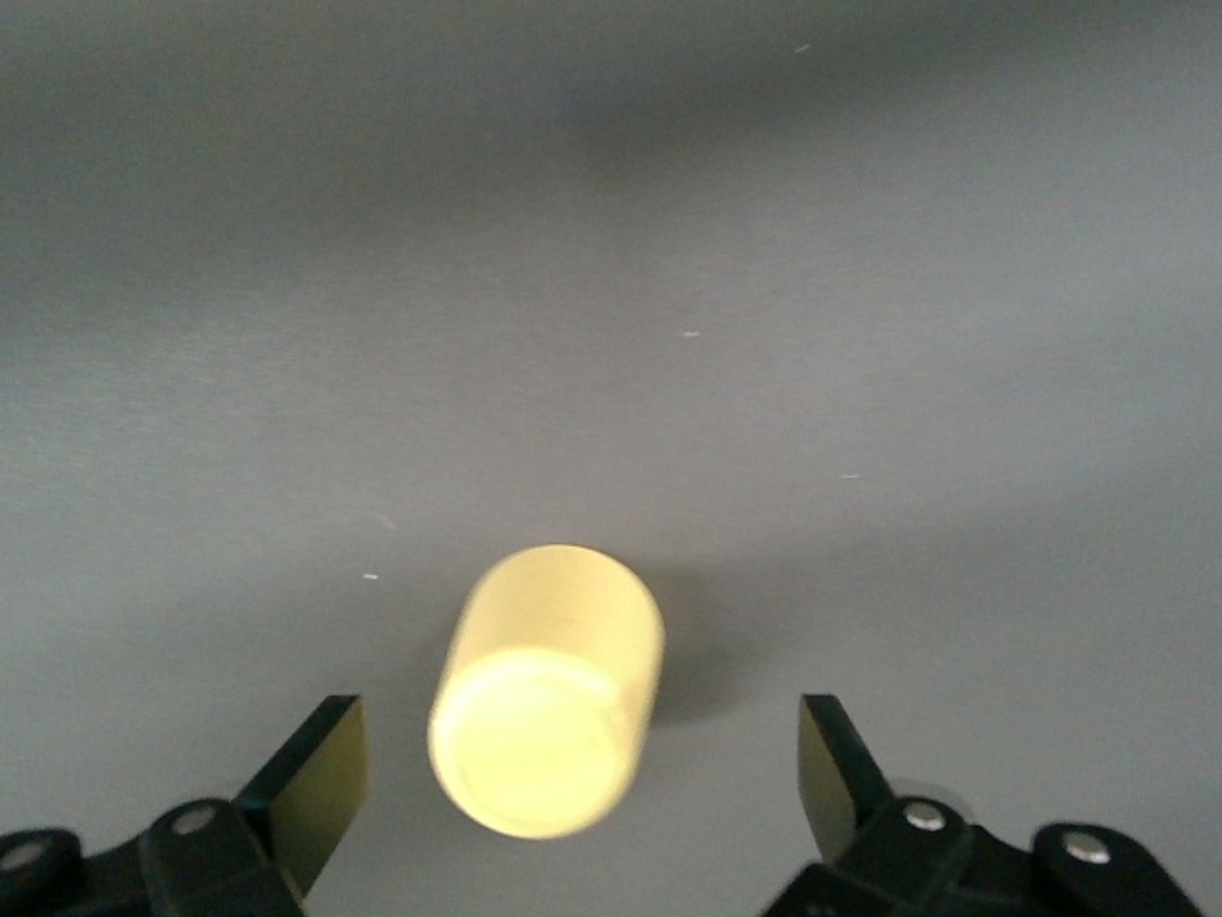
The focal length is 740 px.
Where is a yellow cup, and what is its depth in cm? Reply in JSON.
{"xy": [548, 690], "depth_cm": 19.8}
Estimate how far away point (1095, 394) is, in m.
0.281
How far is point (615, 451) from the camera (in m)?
0.278
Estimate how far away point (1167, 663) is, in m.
0.294
